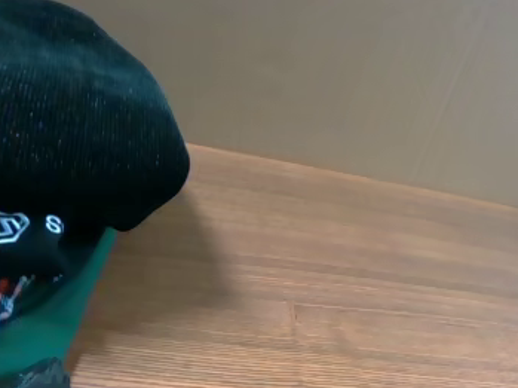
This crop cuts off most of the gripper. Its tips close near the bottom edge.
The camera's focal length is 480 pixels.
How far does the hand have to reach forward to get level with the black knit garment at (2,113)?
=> 6.8 inches more.
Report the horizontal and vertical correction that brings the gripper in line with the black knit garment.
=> Move the gripper 6.2 inches left and 0.4 inches up.
